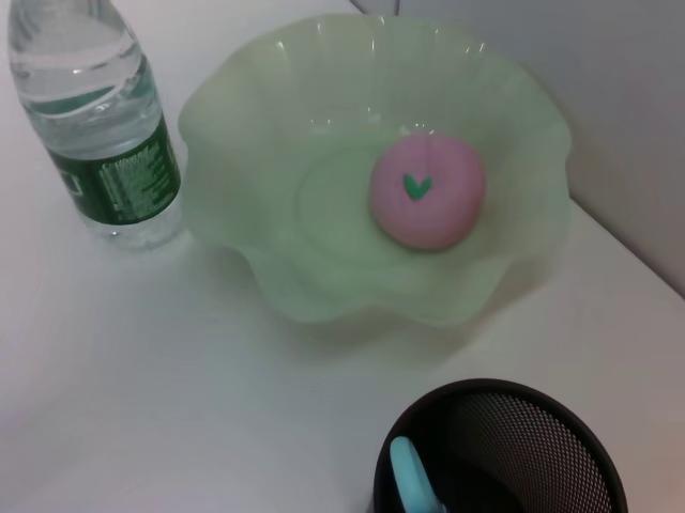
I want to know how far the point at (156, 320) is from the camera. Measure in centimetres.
35.2 cm
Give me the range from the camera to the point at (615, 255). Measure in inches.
15.2 in
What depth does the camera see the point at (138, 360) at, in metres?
0.339 m
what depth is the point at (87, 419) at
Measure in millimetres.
322 mm
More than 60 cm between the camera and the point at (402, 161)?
Nope
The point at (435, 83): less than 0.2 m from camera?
Nope
